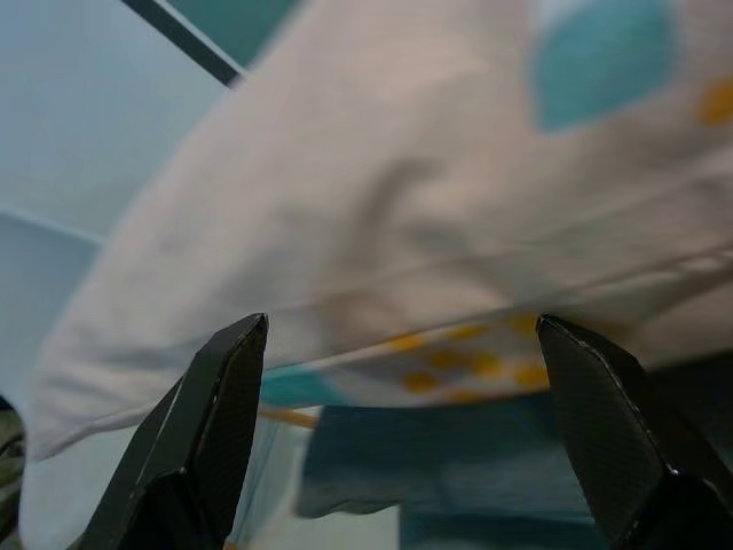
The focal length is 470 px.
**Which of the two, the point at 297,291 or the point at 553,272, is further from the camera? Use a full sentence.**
In terms of distance to the camera, between the point at 297,291 and the point at 553,272 the larger belongs to the point at 297,291.

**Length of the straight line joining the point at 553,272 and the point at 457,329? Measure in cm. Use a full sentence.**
The point at 457,329 lies at a distance from the point at 553,272 of about 3.1 centimeters.

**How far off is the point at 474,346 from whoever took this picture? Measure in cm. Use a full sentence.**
Measured from the camera, the point at 474,346 is 11.9 centimeters away.

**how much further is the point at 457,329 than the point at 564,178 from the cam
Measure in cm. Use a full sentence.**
Along the optical axis, the point at 457,329 is offset behind the point at 564,178 by 3.0 centimeters.

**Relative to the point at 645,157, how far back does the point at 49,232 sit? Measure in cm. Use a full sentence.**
Subtracting the depth of the point at 645,157 from that of the point at 49,232 gives 79.3 centimeters.

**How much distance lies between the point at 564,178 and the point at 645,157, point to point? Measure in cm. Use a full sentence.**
The distance of the point at 564,178 from the point at 645,157 is about 1.4 centimeters.

